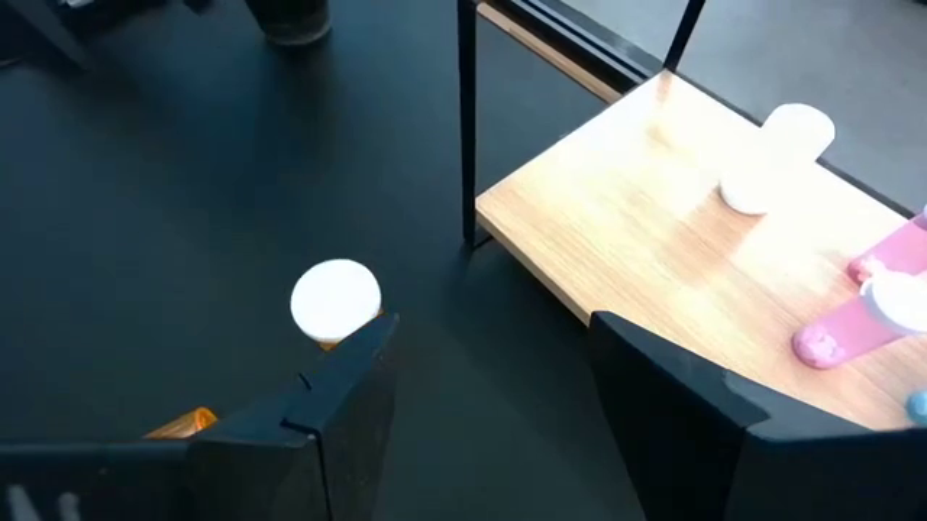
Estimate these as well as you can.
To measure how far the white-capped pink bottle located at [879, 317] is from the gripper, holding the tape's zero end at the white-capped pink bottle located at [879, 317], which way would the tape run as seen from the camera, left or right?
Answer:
left
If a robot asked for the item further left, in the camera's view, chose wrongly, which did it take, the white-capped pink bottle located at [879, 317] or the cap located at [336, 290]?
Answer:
the white-capped pink bottle
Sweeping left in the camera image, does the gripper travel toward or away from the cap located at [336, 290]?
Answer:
toward
